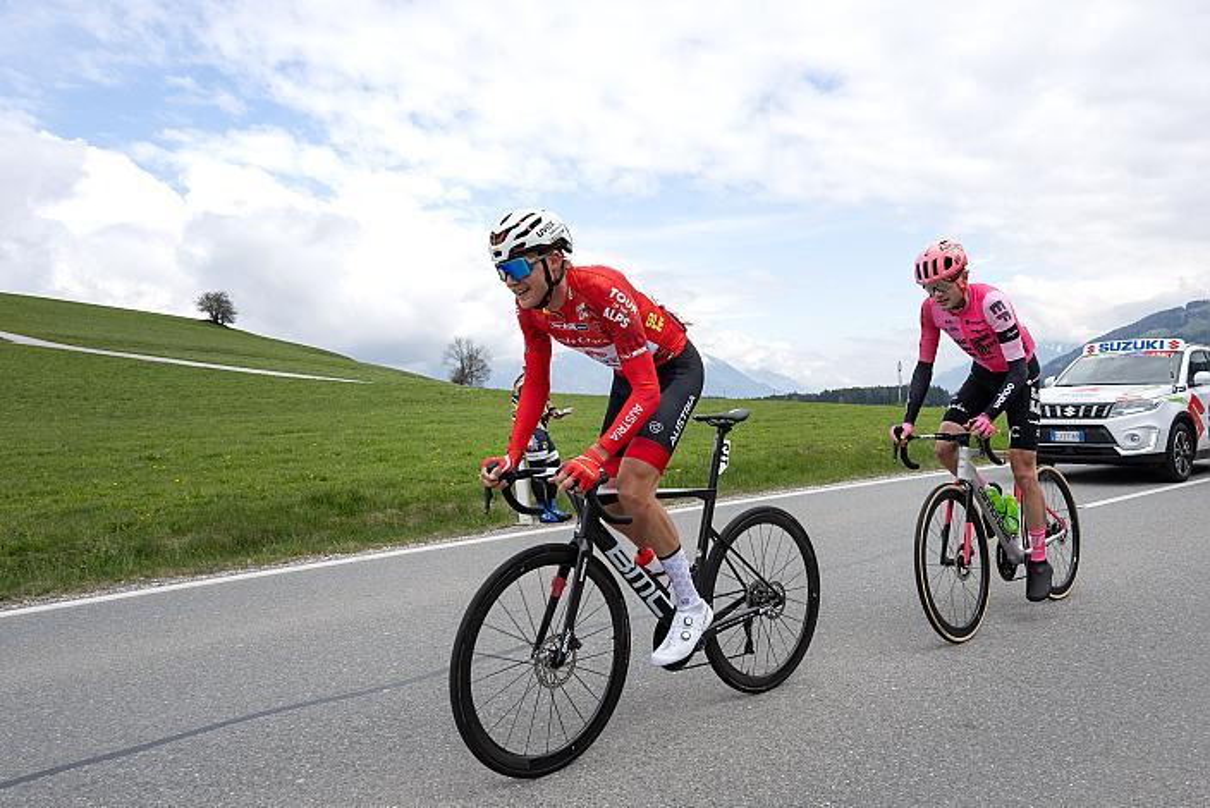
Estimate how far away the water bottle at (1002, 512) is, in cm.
579.7
